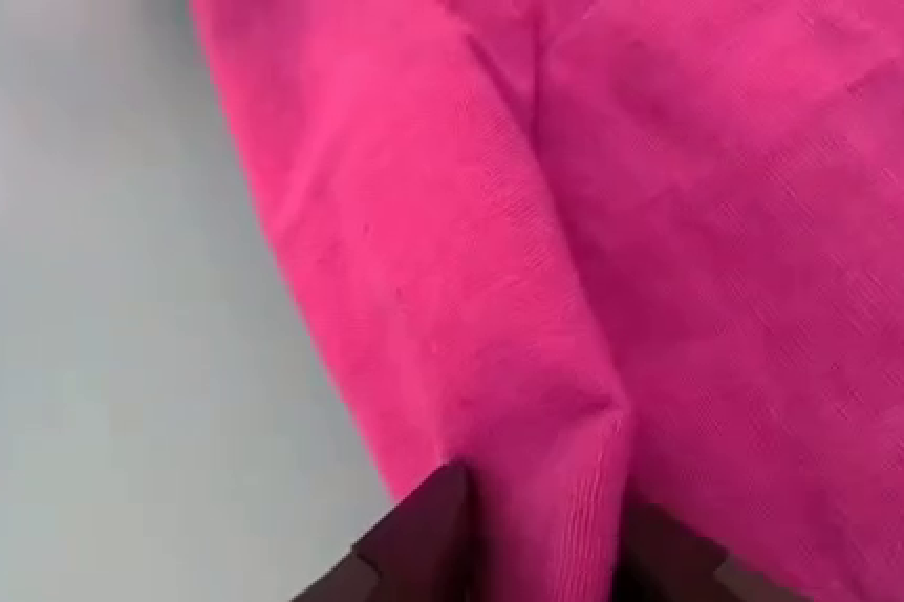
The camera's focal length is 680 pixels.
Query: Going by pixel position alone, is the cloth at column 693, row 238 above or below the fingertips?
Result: above
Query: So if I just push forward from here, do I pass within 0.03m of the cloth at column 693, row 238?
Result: no
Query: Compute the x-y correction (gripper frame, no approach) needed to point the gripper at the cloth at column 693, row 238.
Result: 0.035m to the right and 0.036m up
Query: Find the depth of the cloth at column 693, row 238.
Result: 0.129m
